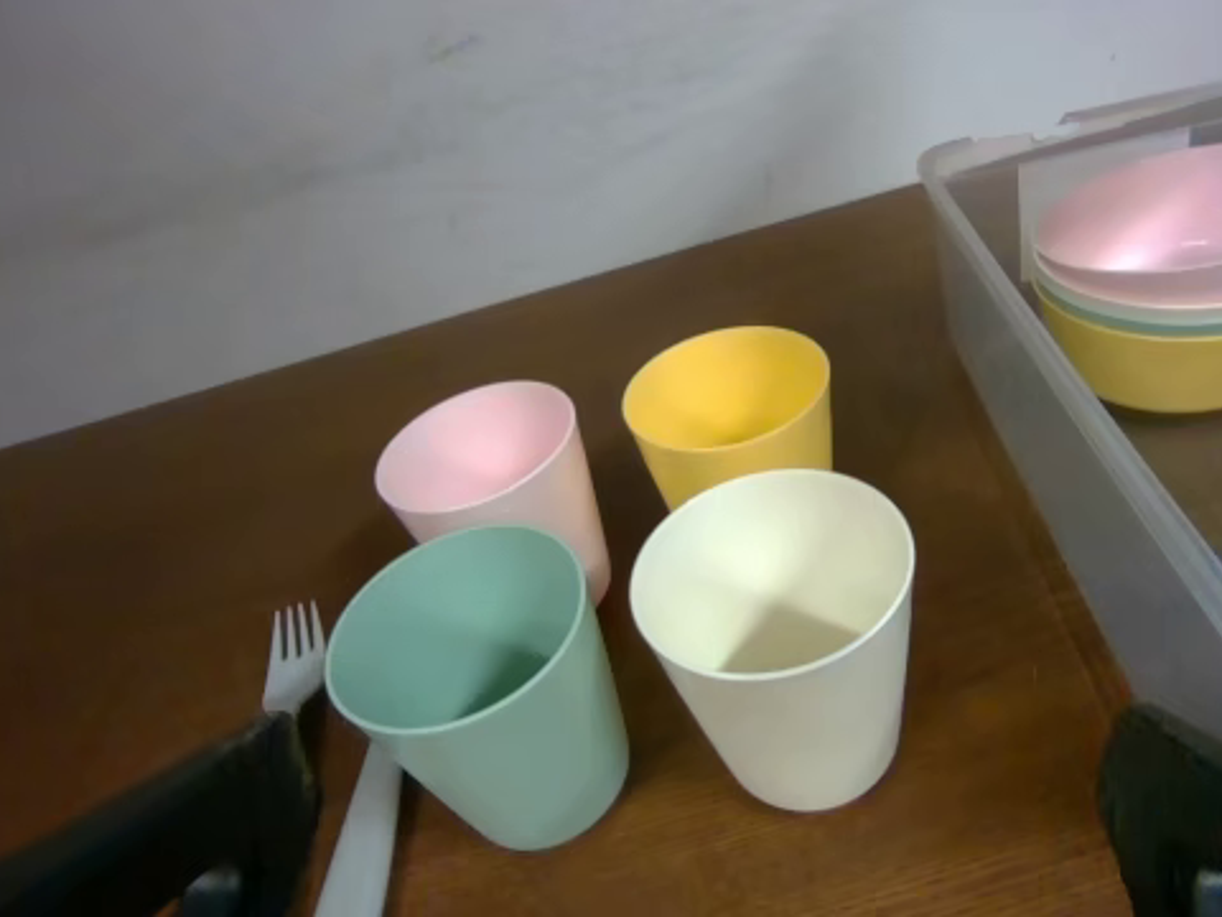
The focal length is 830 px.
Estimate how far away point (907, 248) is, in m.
0.539
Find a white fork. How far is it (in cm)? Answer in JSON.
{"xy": [296, 645], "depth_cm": 36.2}
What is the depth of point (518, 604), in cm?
27.9
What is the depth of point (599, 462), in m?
0.426
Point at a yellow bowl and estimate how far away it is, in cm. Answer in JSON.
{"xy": [1151, 373], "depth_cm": 33.0}
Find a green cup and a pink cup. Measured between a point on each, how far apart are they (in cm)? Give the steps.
Green cup: pixel (472, 686), depth ≈ 29.0 cm
Pink cup: pixel (484, 467), depth ≈ 34.0 cm
Gap in the image plane ≈ 7.7 cm
Depth gap = 34.0 − 29.0 = 5.0 cm
Straight-line distance = √(gap in the image plane² + depth gap²) = √(7.7² + 5.0²) = 9.2 cm
